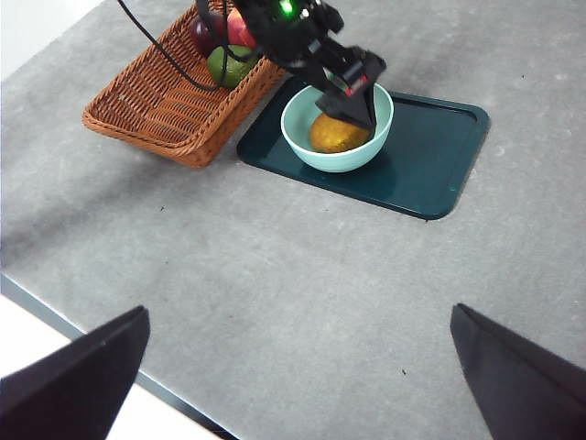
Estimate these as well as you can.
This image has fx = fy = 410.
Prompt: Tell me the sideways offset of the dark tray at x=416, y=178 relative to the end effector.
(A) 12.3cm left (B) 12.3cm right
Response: (B)

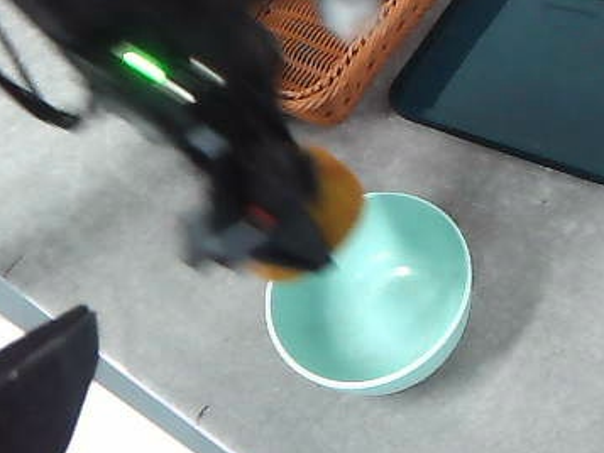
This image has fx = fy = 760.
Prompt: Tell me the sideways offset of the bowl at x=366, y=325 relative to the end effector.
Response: 0.7cm left

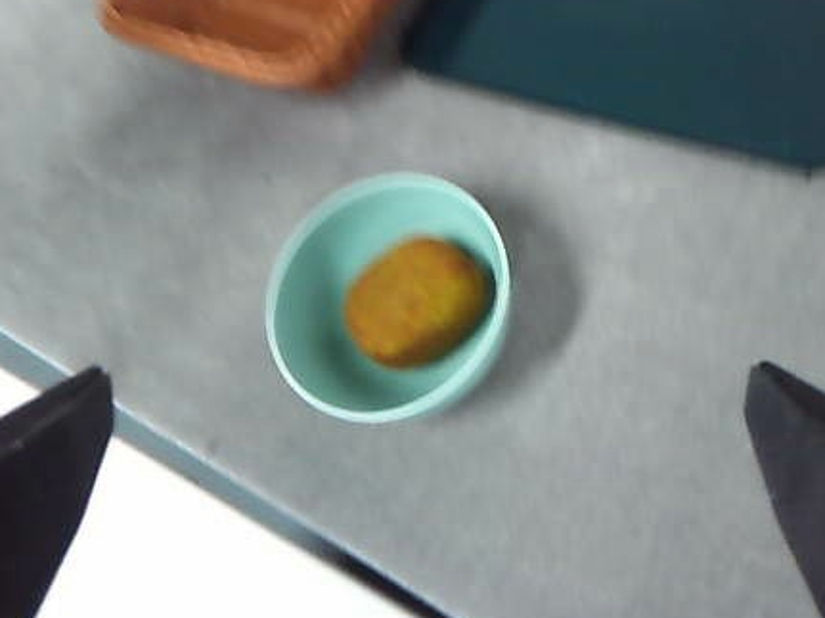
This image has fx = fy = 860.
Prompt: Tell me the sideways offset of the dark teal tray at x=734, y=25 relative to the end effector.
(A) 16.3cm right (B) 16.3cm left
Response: (A)

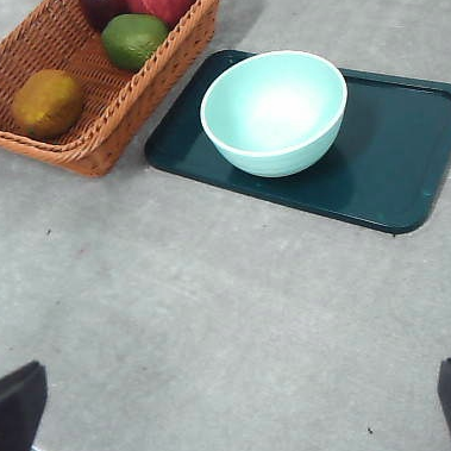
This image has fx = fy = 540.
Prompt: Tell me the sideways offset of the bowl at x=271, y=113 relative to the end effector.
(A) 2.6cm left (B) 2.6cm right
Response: (B)

